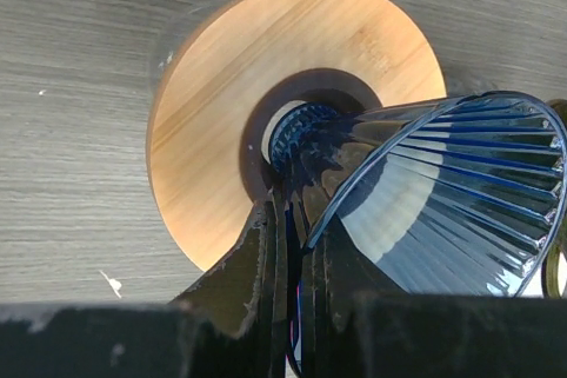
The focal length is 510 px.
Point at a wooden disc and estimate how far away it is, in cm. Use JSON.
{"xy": [317, 27], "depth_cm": 17.4}
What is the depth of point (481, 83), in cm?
40.3
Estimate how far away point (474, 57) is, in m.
0.39
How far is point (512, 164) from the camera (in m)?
0.15
